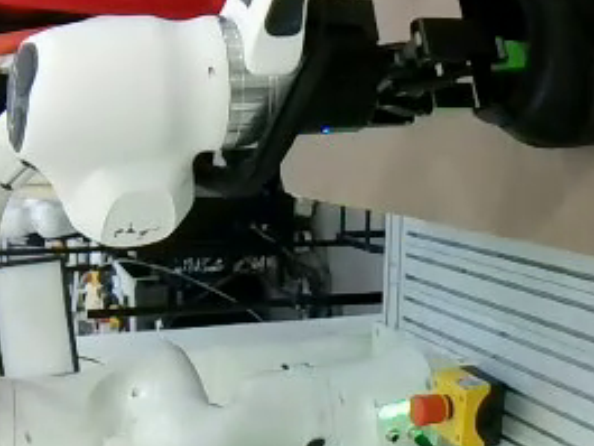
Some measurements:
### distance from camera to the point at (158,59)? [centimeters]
48 centimeters

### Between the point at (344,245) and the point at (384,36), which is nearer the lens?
the point at (384,36)

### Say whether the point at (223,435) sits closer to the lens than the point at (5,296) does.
yes

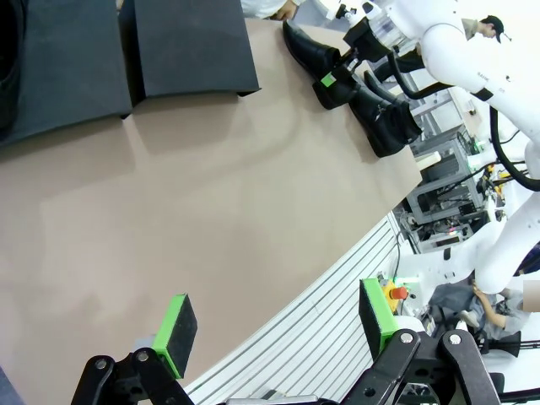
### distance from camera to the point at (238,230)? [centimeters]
49 centimeters

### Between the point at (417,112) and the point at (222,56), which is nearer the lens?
the point at (222,56)

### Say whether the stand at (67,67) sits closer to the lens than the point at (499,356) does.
yes

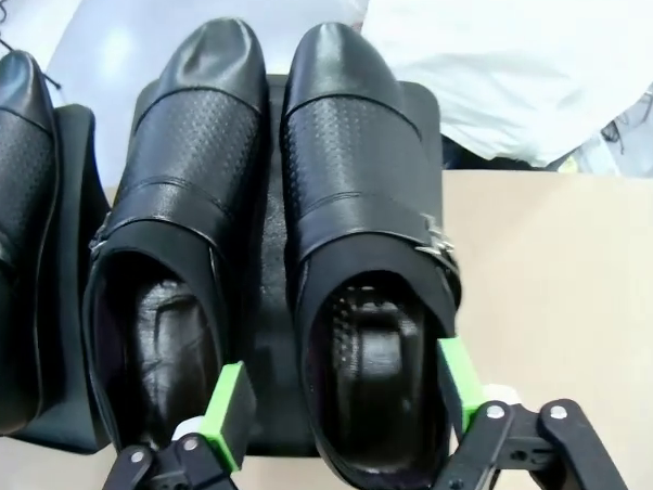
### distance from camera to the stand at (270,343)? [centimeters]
24 centimeters

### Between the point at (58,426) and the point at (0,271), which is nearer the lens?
the point at (0,271)

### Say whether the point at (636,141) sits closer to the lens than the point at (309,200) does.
no

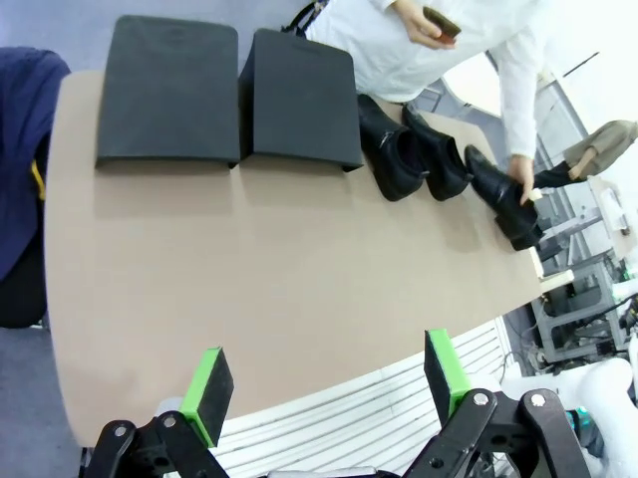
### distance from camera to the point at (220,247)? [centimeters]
53 centimeters

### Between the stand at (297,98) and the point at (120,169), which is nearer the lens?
the point at (120,169)

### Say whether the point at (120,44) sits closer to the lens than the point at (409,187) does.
yes

